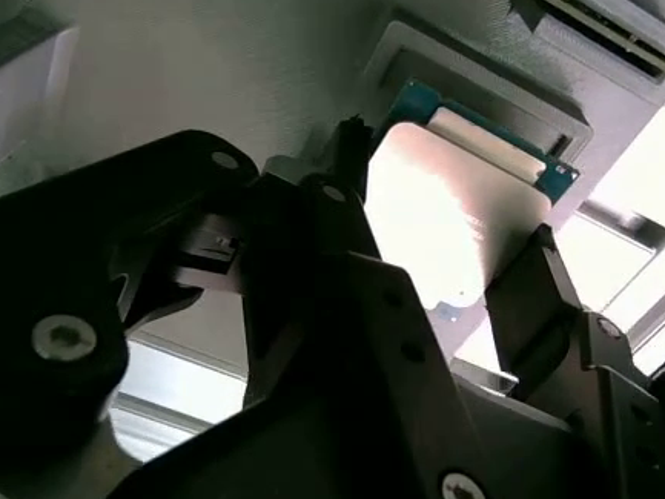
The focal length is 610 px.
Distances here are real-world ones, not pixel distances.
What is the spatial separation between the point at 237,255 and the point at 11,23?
90mm

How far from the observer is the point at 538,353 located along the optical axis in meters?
0.12

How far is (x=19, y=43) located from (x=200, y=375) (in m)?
0.13

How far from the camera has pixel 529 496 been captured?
2.92 inches

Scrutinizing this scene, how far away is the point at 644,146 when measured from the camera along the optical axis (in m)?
0.17

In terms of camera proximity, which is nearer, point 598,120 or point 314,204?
point 314,204

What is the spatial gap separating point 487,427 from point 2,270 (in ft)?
0.21

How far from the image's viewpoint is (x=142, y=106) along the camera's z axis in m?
0.17

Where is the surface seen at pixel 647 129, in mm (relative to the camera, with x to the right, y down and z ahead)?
(88, -33, 162)

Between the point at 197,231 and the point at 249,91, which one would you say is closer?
the point at 197,231

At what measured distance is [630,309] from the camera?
199mm

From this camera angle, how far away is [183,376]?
0.24 meters

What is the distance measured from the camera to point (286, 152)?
0.557 ft

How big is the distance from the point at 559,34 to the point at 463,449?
92 mm

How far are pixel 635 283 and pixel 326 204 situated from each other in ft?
0.44

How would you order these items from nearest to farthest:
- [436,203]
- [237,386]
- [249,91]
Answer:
1. [436,203]
2. [249,91]
3. [237,386]

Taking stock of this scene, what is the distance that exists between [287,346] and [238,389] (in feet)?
0.50

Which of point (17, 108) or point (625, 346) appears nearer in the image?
point (625, 346)

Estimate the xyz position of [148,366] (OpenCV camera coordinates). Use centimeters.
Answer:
(-6.9, 4.4, 23.6)

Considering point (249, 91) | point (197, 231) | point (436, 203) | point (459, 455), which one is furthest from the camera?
point (249, 91)

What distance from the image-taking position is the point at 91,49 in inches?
6.23

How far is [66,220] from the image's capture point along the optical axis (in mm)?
85

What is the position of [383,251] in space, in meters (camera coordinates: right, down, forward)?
(0.012, 0.000, 0.145)
